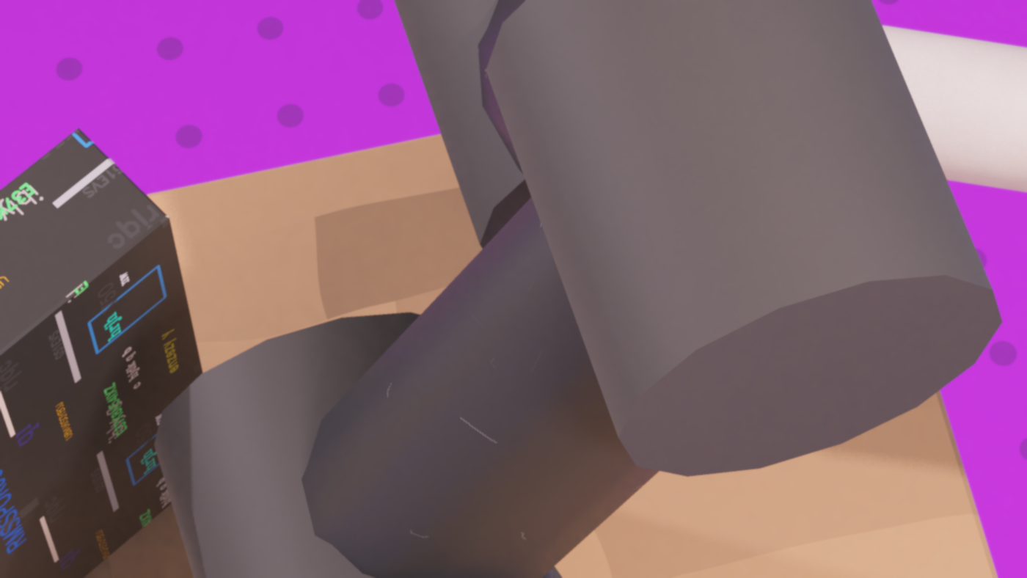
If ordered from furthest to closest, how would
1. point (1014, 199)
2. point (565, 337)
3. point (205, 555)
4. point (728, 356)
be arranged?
1. point (1014, 199)
2. point (205, 555)
3. point (565, 337)
4. point (728, 356)

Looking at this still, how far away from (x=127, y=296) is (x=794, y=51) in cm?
24.5

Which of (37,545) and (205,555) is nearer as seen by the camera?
(205,555)

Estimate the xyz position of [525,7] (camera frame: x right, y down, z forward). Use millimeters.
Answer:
(3, -65, 807)

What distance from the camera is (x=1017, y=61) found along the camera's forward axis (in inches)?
38.83

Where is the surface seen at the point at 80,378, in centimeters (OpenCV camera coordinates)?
(-11.9, 2.5, 96.7)

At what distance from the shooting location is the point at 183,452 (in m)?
0.93

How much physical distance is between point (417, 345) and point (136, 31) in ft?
3.61

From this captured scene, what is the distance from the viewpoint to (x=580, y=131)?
2.594 ft

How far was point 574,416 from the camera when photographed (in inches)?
32.73

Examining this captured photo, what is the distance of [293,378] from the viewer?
0.92 m

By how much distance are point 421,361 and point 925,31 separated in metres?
1.11

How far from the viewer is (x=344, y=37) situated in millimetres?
1937

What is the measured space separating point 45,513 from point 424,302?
15.6cm

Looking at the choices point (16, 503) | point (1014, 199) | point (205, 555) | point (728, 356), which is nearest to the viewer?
point (728, 356)

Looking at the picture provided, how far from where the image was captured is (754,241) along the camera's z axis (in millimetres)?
760

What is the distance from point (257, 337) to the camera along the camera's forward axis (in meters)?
1.11

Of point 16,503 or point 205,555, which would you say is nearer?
point 205,555

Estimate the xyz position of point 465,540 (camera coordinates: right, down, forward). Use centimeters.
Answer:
(-1.2, 6.3, 87.3)

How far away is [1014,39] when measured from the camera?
193.2cm

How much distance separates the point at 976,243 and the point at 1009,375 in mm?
79

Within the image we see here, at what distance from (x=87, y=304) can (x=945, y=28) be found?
1.07 m
